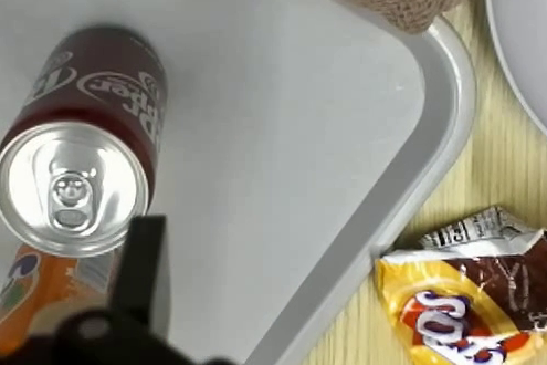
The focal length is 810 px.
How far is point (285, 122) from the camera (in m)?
0.385
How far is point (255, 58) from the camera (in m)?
0.371
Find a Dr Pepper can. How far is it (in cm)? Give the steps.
Pixel: (77, 154)
Endpoints: (16, 117), (155, 164)
Size in the image = sqrt((155 - 16)**2 + (164 - 117)**2) = 147 px
True size ~ 4.9 cm
Distance from the camera = focal length * true size / size in the image = 810 * 4.9 / 147 = 27.0 cm
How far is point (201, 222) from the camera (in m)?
0.407
